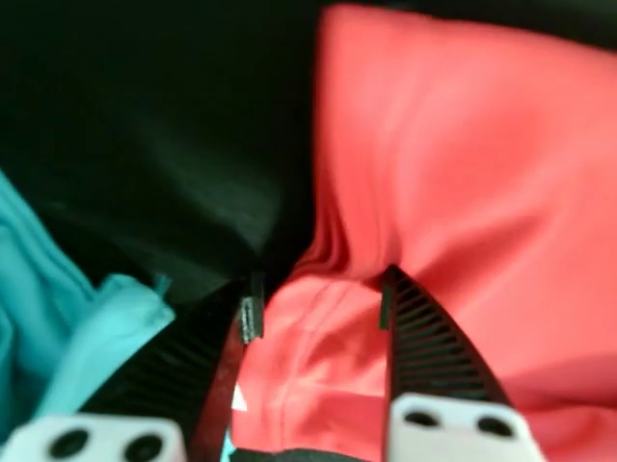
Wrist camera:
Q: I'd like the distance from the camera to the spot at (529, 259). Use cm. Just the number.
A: 13.6
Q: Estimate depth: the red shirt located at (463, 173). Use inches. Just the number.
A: 4.9
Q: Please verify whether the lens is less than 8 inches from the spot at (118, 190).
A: Yes
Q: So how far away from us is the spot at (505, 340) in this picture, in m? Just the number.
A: 0.148
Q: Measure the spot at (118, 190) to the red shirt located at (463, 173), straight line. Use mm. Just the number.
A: 98
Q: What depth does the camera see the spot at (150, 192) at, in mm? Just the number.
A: 124
